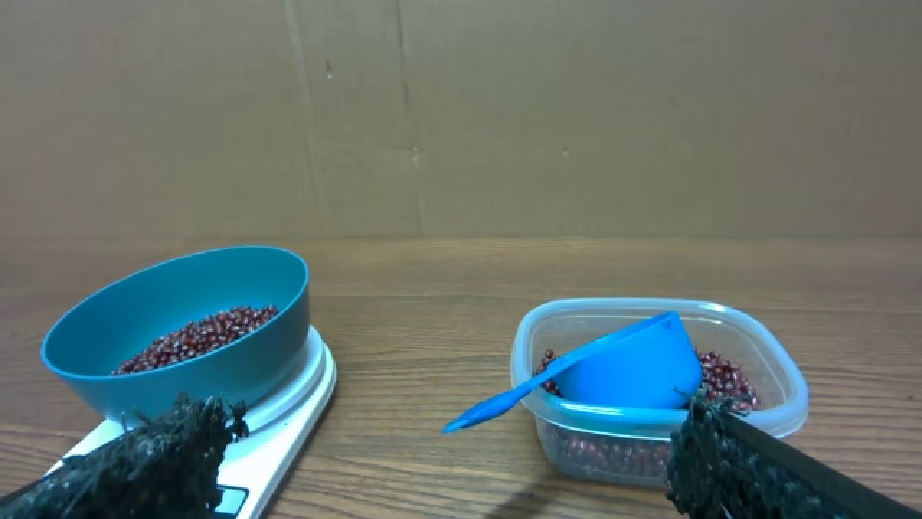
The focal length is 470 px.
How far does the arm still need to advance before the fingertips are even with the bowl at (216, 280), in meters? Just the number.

0.285

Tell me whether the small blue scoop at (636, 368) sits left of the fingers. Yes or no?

No.

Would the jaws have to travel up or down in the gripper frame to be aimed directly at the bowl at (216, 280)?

down

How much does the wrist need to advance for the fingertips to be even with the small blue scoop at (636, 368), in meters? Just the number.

0.133

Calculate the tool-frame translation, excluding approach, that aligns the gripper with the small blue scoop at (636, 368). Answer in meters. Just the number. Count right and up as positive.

0.096, -0.088

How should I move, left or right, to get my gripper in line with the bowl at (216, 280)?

left

